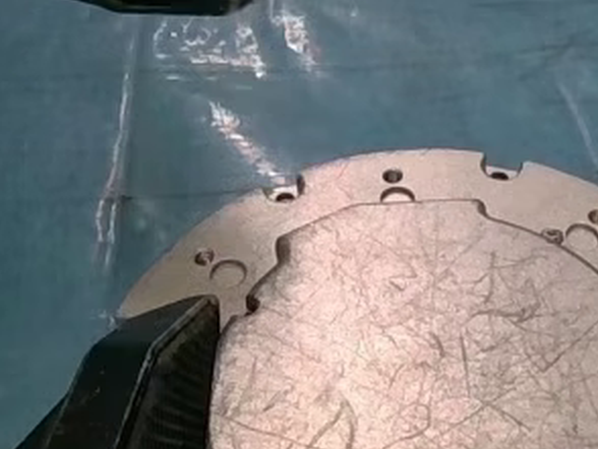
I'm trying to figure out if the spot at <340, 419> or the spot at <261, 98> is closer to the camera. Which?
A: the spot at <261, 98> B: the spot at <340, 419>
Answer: B
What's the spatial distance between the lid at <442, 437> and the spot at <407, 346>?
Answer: 1.2 centimetres.
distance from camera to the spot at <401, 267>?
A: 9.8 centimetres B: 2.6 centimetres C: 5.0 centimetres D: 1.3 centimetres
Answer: A
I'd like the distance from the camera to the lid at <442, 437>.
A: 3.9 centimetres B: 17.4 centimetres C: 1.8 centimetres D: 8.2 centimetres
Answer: D
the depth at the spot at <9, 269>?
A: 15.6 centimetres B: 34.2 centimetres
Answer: A
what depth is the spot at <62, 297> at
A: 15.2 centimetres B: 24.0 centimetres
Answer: A
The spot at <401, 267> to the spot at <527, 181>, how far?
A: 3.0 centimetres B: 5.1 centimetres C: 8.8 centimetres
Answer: A
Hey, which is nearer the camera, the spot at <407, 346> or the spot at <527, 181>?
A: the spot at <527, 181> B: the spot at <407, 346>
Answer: B
